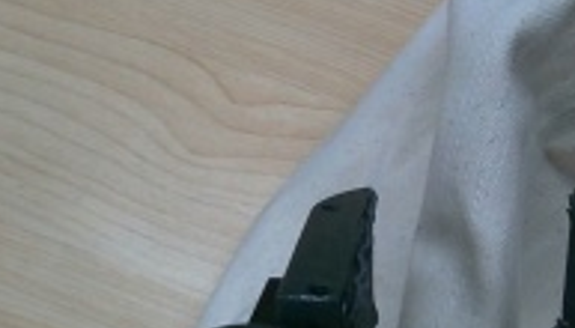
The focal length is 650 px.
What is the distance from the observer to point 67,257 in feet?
0.770

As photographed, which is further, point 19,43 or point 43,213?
point 19,43

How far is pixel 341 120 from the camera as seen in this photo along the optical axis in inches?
9.11

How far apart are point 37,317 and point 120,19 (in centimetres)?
12.4

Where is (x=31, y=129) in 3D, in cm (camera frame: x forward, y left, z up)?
(26.5, 9.3, 1.2)

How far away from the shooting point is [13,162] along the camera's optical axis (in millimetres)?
260

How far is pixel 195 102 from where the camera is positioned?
25.7cm

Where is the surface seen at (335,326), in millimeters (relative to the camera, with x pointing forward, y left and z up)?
(72, -5, -18)

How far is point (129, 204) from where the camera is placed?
0.788 ft

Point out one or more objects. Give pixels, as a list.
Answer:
- fabric ridge [487, 213]

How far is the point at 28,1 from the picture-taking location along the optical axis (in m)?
0.300

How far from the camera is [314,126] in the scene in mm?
240

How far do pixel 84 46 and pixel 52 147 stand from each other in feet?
0.154

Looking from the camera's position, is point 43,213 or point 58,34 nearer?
point 43,213

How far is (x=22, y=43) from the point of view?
0.948ft

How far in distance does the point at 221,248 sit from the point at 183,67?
0.080 meters
